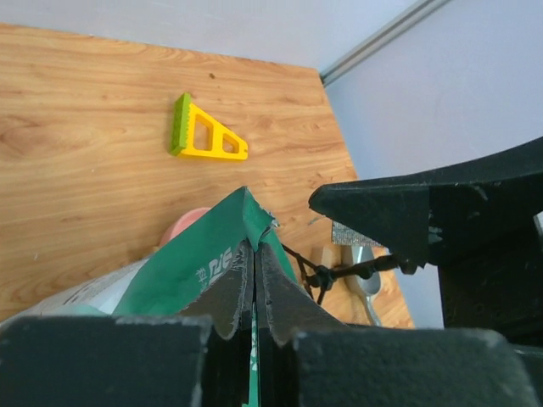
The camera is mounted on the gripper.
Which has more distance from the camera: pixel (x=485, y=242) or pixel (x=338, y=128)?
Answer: pixel (x=338, y=128)
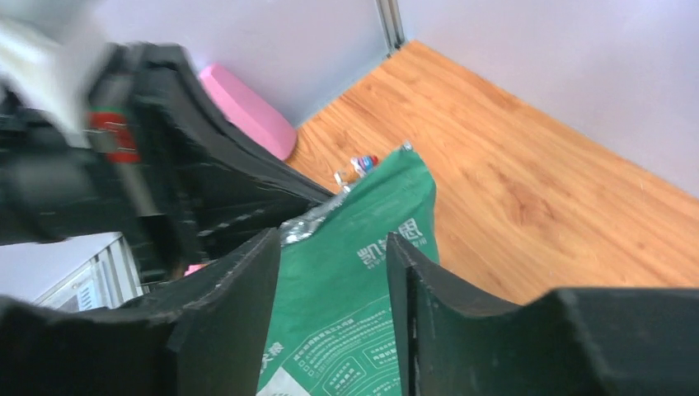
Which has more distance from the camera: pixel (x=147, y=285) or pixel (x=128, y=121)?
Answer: pixel (x=147, y=285)
